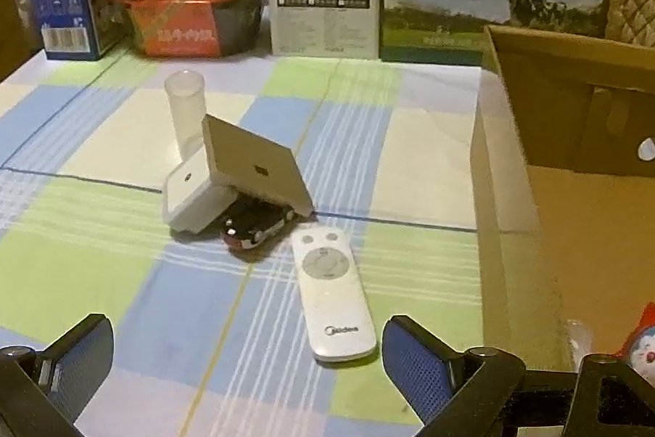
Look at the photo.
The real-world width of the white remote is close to 4 cm.
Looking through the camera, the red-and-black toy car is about 39 cm away.
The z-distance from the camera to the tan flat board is 43 cm.
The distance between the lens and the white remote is 34 cm.
